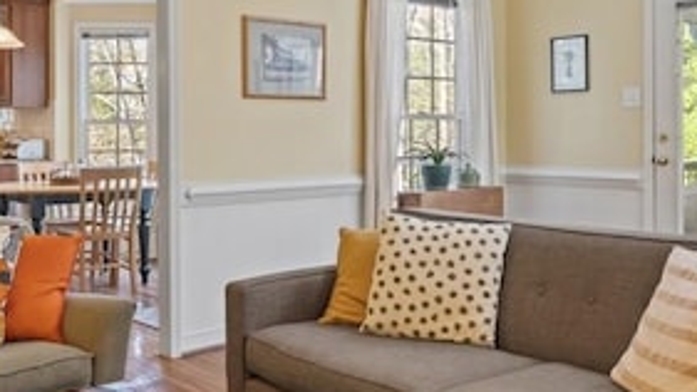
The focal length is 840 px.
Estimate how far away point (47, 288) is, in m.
2.947
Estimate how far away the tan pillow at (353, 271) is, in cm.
312.7
